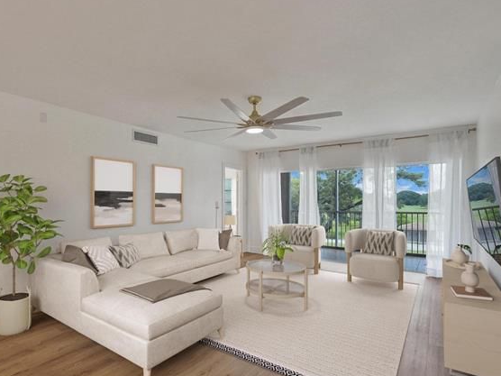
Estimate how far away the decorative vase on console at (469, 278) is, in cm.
256.0
